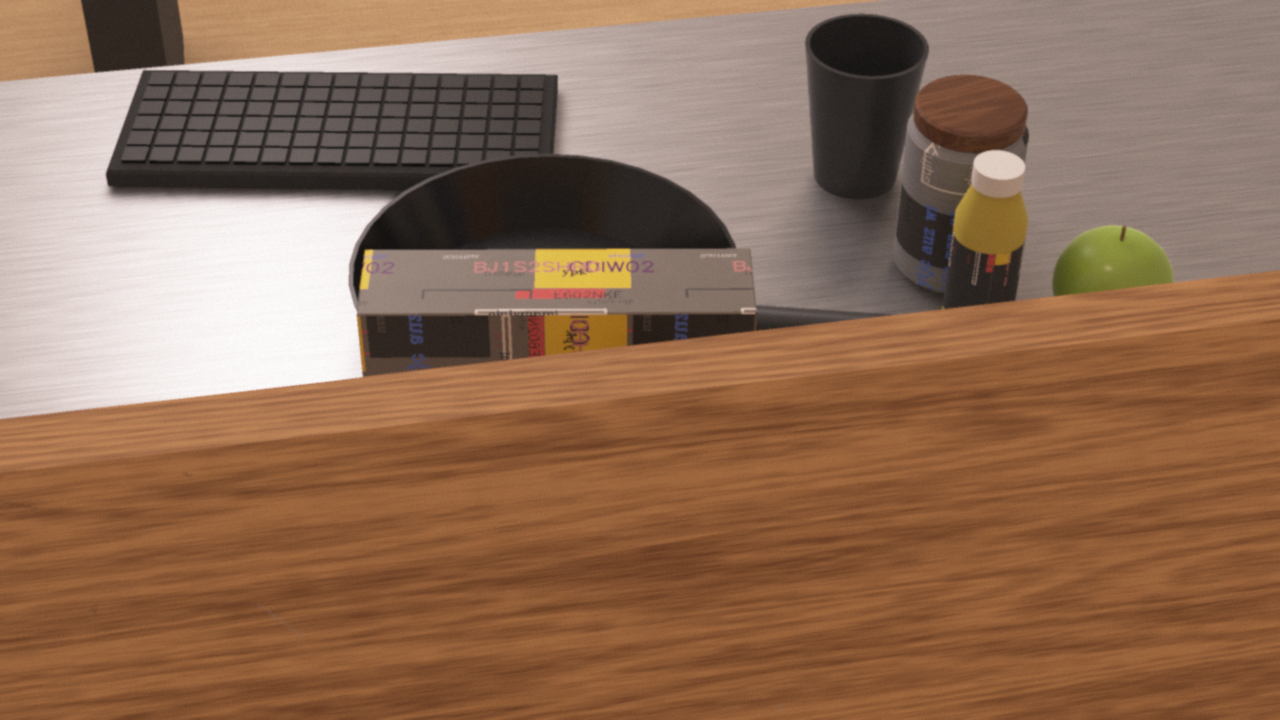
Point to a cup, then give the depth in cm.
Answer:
[861,105], 131.9 cm

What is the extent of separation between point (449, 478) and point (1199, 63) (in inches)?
44.42

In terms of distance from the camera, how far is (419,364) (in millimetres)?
1046

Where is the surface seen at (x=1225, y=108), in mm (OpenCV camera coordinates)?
(423, -182, 1469)

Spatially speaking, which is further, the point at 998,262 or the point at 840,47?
the point at 840,47

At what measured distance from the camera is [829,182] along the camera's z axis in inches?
54.24

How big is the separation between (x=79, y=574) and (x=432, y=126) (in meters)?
0.93

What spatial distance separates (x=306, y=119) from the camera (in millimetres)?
1417

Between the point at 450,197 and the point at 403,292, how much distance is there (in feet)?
0.96

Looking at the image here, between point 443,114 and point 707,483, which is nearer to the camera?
point 707,483

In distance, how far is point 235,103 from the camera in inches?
56.37

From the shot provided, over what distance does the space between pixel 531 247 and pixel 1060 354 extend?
0.82 m

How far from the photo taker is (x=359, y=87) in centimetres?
145.5

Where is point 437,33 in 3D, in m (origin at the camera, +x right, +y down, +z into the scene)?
(-0.333, -0.537, 3.344)

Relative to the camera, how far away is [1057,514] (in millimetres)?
572

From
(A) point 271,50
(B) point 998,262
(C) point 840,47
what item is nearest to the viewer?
(B) point 998,262

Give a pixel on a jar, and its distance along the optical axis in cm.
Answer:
(947, 164), 123.3 cm

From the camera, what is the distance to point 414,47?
4.997 ft

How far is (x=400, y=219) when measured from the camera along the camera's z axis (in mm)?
1297
